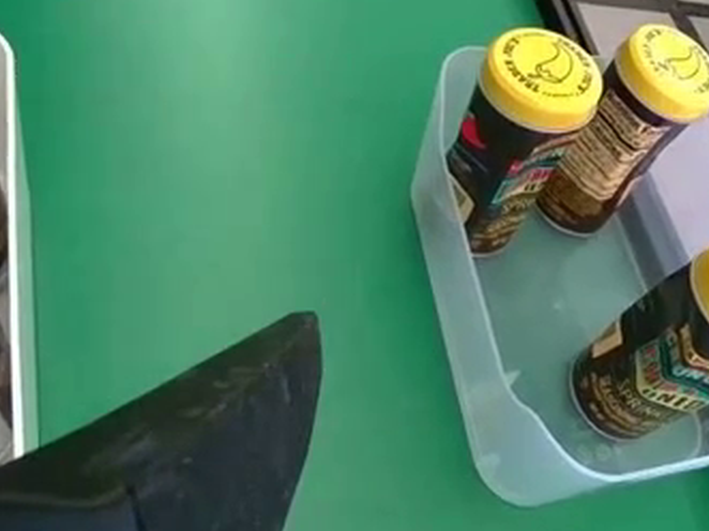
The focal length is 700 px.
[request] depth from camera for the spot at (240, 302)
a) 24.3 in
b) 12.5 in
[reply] b)
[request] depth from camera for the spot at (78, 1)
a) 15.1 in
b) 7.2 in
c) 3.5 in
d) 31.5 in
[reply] a)
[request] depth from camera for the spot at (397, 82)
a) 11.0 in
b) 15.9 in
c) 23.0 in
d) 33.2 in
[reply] b)
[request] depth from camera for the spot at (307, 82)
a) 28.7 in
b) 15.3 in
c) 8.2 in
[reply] b)
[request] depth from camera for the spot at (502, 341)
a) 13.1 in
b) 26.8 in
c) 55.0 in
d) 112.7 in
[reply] a)
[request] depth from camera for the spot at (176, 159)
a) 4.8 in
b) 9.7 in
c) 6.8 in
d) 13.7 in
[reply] d)
